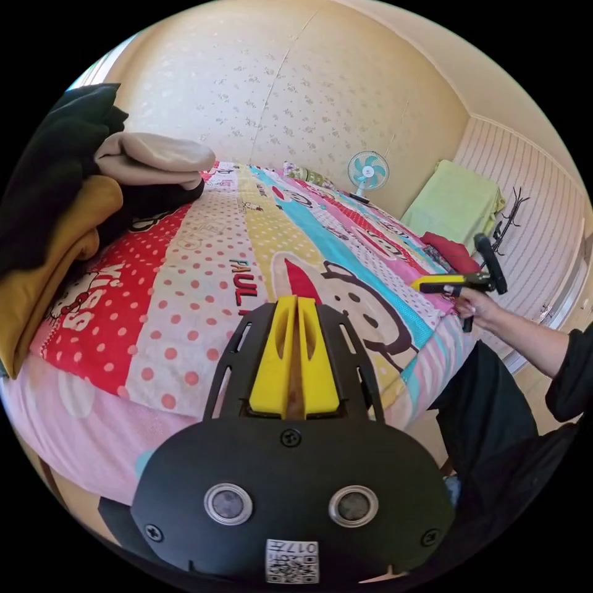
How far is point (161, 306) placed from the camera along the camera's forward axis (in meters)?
0.13

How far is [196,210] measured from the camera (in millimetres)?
306

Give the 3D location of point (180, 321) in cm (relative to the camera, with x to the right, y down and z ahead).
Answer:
(-9.9, 1.6, 12.5)

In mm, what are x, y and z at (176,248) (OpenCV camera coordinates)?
(-169, -75, 199)

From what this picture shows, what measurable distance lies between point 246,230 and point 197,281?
16.4cm

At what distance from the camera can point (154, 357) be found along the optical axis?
0.316 ft

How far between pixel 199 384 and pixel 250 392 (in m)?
0.06

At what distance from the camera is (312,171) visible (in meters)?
1.37

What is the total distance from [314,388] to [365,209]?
1.47 metres

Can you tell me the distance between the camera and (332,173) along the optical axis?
1.51 meters

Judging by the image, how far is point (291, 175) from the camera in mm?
1258

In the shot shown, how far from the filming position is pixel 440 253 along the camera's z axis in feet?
2.63

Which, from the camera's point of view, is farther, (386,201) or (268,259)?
(386,201)

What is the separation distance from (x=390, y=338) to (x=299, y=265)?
0.16 meters

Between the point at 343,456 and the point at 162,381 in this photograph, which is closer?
the point at 343,456

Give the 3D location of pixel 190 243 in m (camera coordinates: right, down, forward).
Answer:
(-0.157, -0.085, 0.215)

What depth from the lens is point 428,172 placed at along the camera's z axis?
1.71 metres

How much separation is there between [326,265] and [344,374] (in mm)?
231

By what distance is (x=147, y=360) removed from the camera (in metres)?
0.09

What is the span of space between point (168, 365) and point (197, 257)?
14.7 cm

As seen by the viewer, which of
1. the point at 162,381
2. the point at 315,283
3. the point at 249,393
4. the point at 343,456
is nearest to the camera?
the point at 343,456

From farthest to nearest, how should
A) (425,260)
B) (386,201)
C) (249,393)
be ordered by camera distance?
(386,201) → (425,260) → (249,393)

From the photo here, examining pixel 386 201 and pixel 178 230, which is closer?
pixel 178 230
